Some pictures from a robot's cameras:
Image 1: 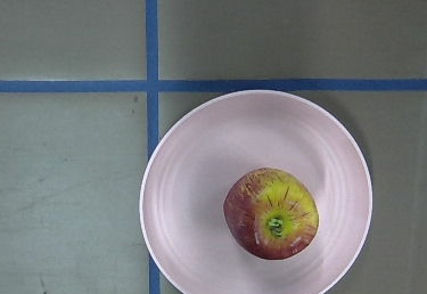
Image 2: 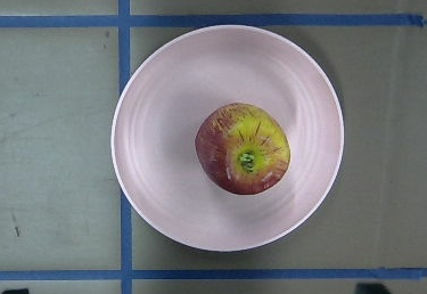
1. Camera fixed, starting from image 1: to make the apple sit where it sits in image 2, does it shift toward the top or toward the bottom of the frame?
toward the top
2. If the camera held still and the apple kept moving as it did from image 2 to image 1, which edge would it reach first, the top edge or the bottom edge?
the bottom edge
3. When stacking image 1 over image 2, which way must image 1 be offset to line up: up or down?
up
